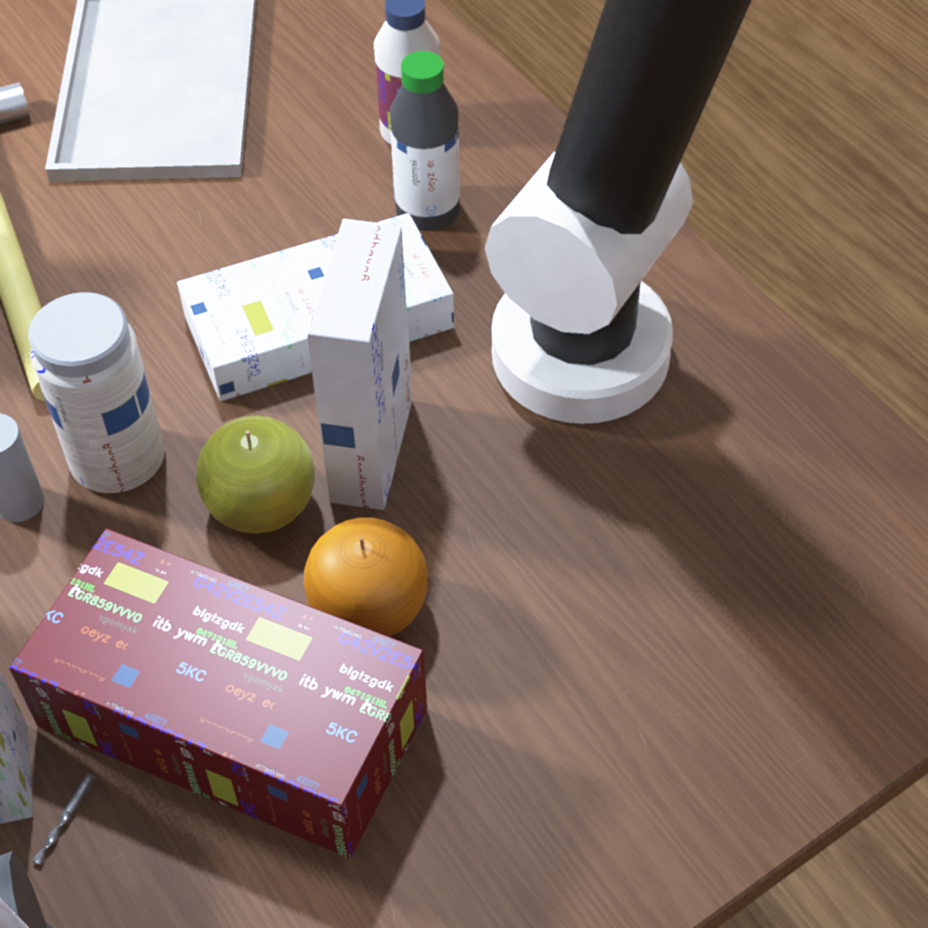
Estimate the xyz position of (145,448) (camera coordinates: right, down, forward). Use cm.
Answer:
(-21.0, -1.0, 105.6)

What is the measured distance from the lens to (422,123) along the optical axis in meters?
1.141

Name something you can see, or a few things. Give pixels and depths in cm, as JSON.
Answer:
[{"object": "jar", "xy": [96, 392], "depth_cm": 98.9}, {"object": "box", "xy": [225, 689], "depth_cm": 90.7}]

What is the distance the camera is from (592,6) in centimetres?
265.3

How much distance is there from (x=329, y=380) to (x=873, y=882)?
1073 mm

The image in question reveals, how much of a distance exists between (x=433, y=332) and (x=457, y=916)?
17.10 inches

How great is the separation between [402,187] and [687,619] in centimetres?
40.2

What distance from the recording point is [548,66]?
256.3 cm

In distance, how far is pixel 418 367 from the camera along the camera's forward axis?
1.142 metres

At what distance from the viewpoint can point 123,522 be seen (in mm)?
1064

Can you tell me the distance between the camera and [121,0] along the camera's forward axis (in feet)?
4.556

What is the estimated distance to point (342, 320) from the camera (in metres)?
0.939

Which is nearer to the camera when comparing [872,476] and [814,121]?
[872,476]

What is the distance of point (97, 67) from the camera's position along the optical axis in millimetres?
1336

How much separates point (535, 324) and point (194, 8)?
19.67 inches

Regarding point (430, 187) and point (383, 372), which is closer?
point (383, 372)

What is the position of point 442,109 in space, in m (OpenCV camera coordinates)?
(-0.016, -0.252, 1.141)
